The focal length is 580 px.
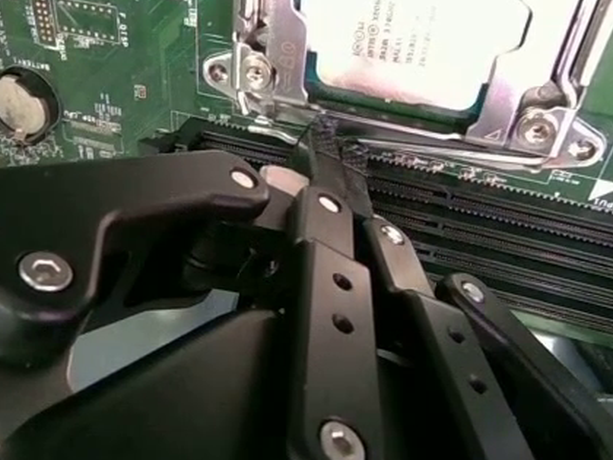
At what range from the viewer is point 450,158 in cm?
15.1

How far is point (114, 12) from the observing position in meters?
0.15

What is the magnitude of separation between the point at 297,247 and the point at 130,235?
0.093ft

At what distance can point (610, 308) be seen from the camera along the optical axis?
16.3 cm

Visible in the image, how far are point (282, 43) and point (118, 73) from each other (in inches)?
2.19

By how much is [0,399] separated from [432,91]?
10.7 centimetres

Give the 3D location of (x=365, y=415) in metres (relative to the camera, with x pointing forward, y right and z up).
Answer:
(0.070, 0.007, -0.022)

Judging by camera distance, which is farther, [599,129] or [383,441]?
[599,129]

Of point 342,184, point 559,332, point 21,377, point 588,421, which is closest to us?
point 21,377

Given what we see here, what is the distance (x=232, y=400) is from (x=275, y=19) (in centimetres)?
9.4

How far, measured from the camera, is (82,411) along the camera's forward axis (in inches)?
2.41

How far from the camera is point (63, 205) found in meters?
0.08

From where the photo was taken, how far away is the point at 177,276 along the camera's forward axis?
0.353 feet

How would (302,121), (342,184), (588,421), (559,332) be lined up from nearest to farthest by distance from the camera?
(588,421)
(342,184)
(302,121)
(559,332)

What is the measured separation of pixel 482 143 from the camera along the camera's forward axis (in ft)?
0.46

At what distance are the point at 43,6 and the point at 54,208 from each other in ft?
0.35

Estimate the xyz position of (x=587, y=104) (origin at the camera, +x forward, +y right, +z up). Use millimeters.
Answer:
(133, 64, 29)

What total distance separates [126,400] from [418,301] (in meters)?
0.05

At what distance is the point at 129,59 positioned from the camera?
0.525ft

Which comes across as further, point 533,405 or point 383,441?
point 533,405

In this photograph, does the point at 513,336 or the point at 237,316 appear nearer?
the point at 237,316

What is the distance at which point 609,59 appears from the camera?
0.13 metres

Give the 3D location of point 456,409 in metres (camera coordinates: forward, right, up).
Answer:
(0.079, 0.020, -0.024)
